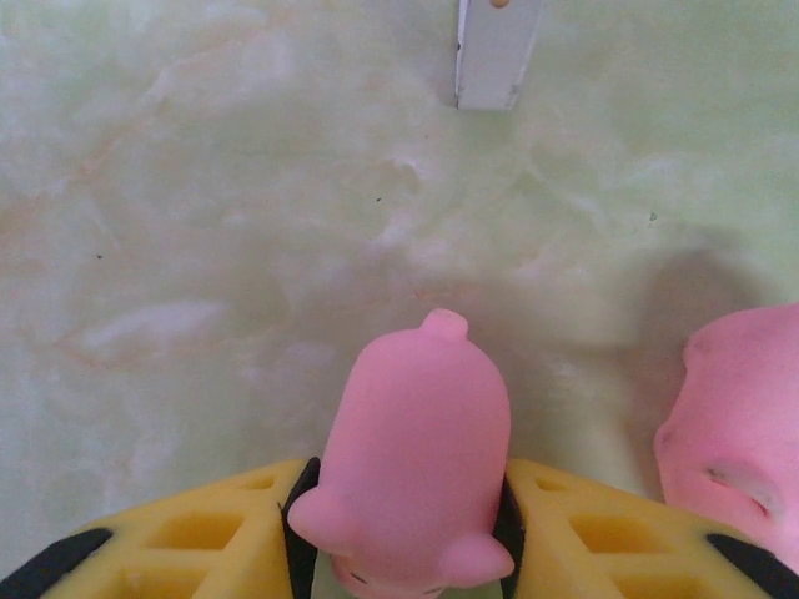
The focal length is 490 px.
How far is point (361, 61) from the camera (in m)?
0.109
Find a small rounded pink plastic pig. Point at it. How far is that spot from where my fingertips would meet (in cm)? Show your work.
Where the fingertips would meet: pixel (405, 452), depth ≈ 9.5 cm
Small rounded pink plastic pig: pixel (401, 511), depth ≈ 7.0 cm
Ahead = object depth - fingertip depth = 7.0 - 9.5 = -2.5 cm
Right of the fingertips ≈ -0.1 cm
Down from the fingertips ≈ 0.1 cm
Total distance = √(ahead² + right² + down²) = √((-2.5)² + (-0.1)² + 0.1²) = 2.5 cm
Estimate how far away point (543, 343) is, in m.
0.099
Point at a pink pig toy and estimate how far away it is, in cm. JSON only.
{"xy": [728, 439], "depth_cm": 7.5}
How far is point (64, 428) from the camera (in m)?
0.100
